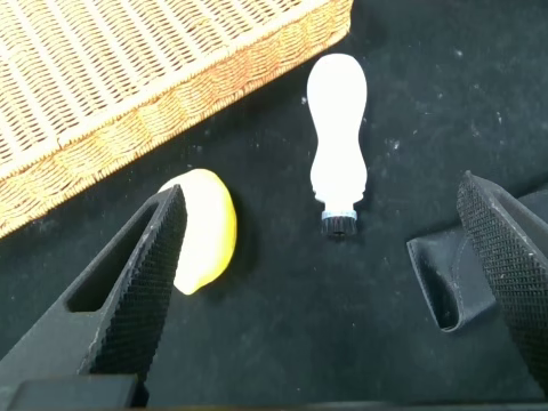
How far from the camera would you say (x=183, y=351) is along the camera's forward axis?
276 mm

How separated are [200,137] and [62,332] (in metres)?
0.27

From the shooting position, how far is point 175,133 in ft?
1.05

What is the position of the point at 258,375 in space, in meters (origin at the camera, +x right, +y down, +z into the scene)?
(-0.011, 0.124, 0.270)

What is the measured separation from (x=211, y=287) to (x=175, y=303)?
0.03 metres

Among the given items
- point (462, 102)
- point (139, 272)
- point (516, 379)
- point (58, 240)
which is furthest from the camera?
point (462, 102)

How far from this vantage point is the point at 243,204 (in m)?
0.31

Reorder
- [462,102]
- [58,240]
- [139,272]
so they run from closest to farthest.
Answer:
[139,272] → [58,240] → [462,102]

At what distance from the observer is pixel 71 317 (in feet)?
0.24

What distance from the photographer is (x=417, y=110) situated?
32.7cm

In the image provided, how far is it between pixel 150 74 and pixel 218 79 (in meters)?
0.08

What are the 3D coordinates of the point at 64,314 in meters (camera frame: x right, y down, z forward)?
(-0.042, 0.022, 0.075)

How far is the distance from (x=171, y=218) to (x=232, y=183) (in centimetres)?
20.5

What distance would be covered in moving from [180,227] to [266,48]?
22.4 centimetres

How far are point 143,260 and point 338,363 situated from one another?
224mm

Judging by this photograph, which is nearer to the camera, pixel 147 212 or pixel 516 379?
pixel 147 212

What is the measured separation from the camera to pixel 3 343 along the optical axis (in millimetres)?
282

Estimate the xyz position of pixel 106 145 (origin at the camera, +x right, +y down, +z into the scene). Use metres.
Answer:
(-0.126, -0.045, 0.285)

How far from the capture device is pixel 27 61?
0.34 m

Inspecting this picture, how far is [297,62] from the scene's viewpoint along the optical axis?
33.8cm

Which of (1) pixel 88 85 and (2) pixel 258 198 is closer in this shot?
(2) pixel 258 198

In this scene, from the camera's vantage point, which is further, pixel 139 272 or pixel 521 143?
pixel 521 143

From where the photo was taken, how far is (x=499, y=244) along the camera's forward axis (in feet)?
0.31
